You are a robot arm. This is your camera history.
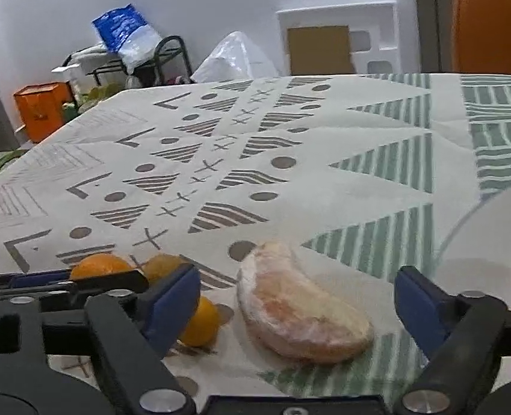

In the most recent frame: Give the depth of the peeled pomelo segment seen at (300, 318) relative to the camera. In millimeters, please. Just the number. 196
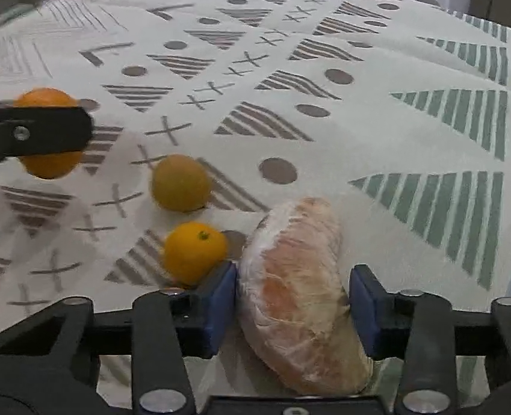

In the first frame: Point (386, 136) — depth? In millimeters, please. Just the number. 326
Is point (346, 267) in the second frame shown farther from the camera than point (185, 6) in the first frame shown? no
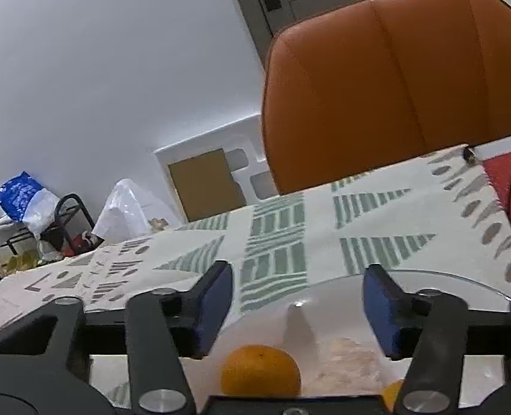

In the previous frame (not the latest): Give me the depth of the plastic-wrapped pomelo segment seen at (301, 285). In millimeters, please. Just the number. 123
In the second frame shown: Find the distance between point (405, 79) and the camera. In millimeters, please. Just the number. 267
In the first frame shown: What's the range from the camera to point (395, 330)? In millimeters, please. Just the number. 194
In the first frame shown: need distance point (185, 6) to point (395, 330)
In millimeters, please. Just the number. 1842
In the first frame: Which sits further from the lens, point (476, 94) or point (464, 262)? point (476, 94)
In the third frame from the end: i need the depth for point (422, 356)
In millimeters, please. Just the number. 179
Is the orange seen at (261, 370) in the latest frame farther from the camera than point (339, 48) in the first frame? no
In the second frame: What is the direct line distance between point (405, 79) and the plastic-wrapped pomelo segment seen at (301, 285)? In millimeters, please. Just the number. 195
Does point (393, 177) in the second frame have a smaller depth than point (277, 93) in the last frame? yes
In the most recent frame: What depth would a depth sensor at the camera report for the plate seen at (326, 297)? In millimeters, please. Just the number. 261
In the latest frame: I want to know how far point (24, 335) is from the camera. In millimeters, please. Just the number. 79
